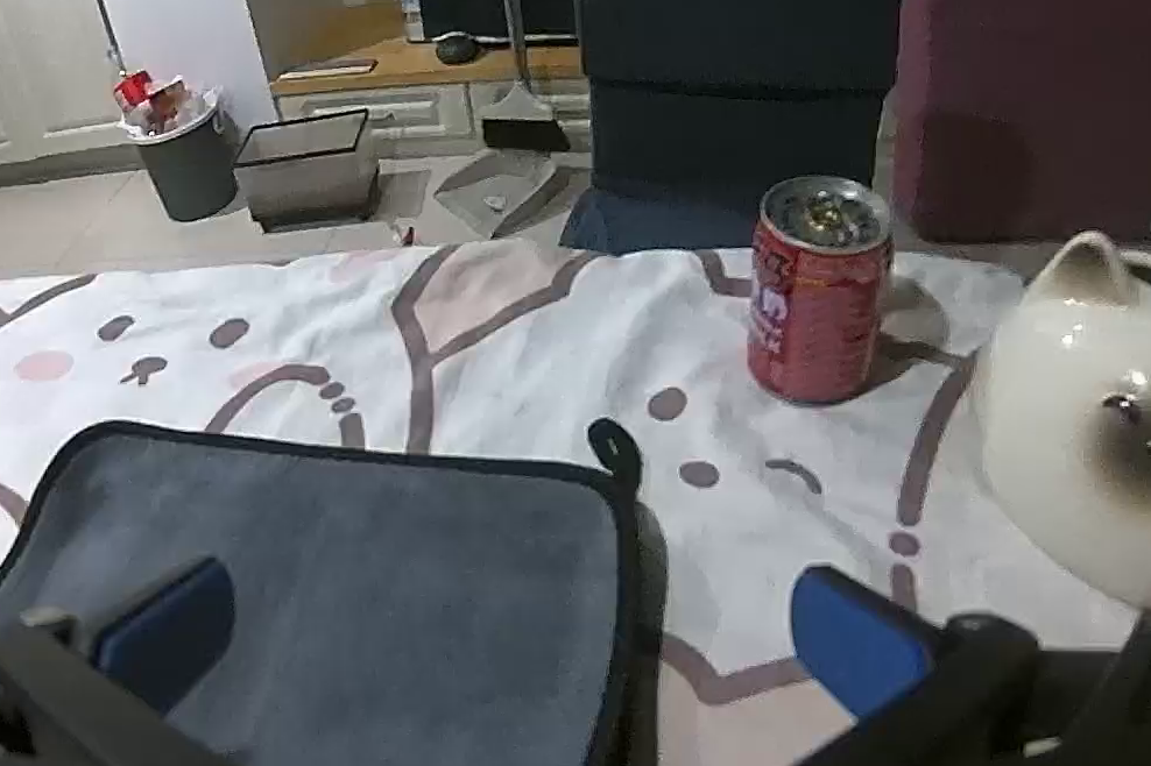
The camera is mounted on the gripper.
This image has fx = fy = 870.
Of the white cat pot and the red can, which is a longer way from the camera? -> red can
